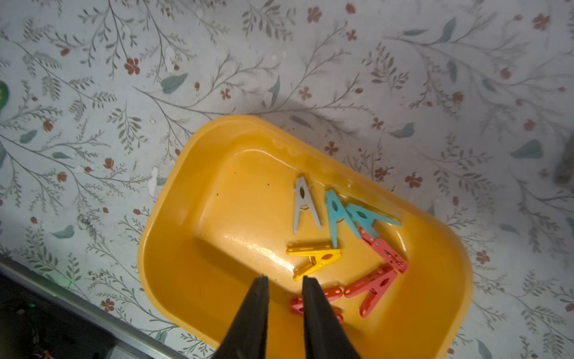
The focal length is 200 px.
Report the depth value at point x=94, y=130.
23.1 cm

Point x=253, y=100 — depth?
22.6 cm

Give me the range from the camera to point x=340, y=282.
21.9 cm

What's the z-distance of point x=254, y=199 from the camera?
22.1 cm

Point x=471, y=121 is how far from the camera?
21.9 cm

